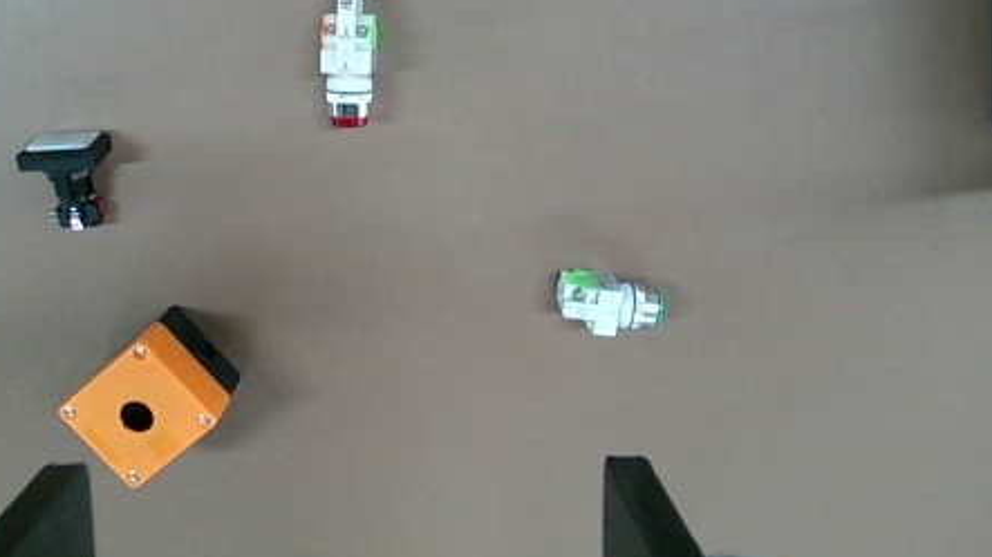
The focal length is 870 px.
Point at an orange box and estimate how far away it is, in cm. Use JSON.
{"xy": [148, 406], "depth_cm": 54.0}
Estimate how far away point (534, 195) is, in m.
0.560
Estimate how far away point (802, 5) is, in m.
0.525
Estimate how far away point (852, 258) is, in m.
0.555
